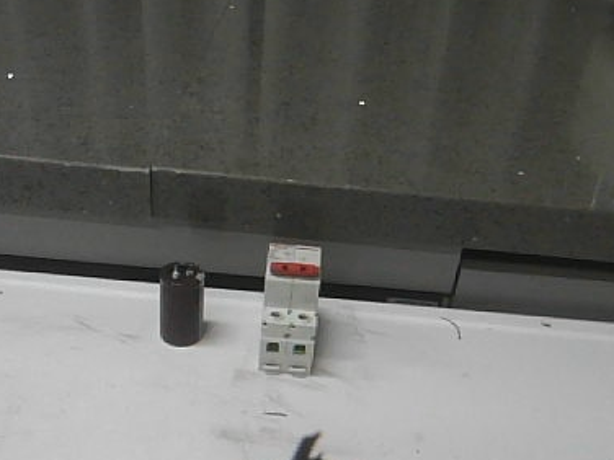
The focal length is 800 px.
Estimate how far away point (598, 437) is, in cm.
50.5
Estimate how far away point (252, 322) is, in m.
0.580
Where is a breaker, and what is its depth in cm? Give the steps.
Location: (296, 266)
Opposite edges: (286, 372), (295, 245)
Span in the image = √((295 − 286)² + (372 − 245)²) = 127 px
Physical span ≈ 8.4 cm
Depth = focal length × physical span ÷ span in the image = 800 × 8.4 ÷ 127 = 52.9 cm
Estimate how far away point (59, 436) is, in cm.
47.2
